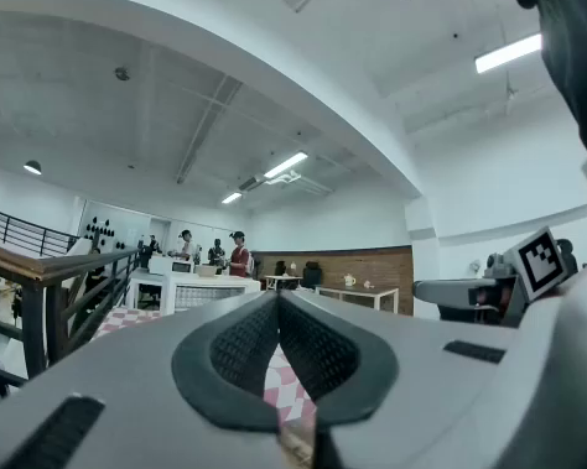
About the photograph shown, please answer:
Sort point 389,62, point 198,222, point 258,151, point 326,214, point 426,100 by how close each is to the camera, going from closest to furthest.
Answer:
1. point 389,62
2. point 426,100
3. point 258,151
4. point 326,214
5. point 198,222

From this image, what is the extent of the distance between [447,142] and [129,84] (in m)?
5.40

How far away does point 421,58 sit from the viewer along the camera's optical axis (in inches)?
58.10

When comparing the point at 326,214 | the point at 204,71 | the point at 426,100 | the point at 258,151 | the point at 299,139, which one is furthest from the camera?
the point at 326,214

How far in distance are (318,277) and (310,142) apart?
297.3 centimetres

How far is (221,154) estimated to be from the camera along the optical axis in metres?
3.98

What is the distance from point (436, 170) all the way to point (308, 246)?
323.4 centimetres

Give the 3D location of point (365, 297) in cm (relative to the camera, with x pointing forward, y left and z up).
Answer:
(348.8, -138.1, -122.8)

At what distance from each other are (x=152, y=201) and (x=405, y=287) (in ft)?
21.81

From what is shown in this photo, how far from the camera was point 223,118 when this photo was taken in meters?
2.67

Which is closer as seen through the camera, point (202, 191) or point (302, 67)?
point (302, 67)

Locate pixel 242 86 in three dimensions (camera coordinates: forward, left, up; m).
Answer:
(2.017, 0.689, 2.034)

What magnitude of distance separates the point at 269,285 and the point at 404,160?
153.68 inches

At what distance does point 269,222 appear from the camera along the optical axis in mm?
6148

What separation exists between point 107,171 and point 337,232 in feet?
21.77

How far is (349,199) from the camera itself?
4.00 meters

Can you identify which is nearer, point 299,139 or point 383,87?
point 383,87

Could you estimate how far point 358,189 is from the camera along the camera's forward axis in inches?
151.13

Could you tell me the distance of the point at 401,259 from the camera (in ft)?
10.16

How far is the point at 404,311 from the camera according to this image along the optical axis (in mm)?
2957

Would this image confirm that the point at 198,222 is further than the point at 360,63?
Yes

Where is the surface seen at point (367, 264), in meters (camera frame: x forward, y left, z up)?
(3.613, -1.442, -0.604)

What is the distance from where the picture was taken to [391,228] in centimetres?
326.3
